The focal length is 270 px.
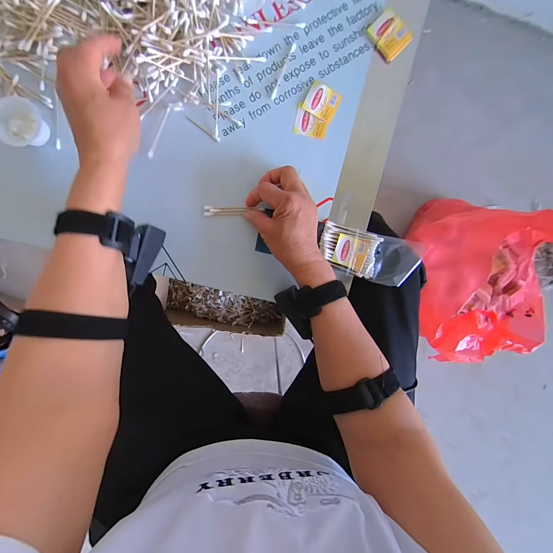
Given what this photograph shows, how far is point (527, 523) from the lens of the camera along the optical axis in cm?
106.2

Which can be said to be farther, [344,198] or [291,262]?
[344,198]

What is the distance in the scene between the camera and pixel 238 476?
0.718ft

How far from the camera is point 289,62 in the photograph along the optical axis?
352 mm

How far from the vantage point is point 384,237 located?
36.7cm

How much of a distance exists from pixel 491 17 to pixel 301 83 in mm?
899

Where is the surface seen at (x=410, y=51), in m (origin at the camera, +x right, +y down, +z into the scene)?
(0.177, -0.298, 0.357)

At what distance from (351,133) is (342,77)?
2.80 inches

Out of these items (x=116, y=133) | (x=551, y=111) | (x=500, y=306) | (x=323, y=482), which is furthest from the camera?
(x=551, y=111)

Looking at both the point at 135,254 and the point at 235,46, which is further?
the point at 235,46

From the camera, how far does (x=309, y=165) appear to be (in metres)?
0.37

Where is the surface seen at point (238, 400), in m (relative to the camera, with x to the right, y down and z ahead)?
(-0.060, 0.194, 0.423)

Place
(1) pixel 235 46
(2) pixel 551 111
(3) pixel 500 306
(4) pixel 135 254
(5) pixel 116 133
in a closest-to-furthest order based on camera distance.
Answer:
(5) pixel 116 133 < (4) pixel 135 254 < (1) pixel 235 46 < (3) pixel 500 306 < (2) pixel 551 111

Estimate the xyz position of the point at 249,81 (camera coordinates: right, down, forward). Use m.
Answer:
(-0.036, -0.253, 0.351)

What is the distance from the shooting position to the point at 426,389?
3.068ft

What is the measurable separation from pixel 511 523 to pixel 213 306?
147.0 centimetres

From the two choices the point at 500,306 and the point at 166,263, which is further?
the point at 500,306

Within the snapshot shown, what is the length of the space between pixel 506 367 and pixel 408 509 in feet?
2.98

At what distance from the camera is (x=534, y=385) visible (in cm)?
93.9

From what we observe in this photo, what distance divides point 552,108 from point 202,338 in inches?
49.71

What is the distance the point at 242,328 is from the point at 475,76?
99.2 centimetres

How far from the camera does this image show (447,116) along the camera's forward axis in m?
0.80

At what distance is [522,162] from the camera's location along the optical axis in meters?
0.84
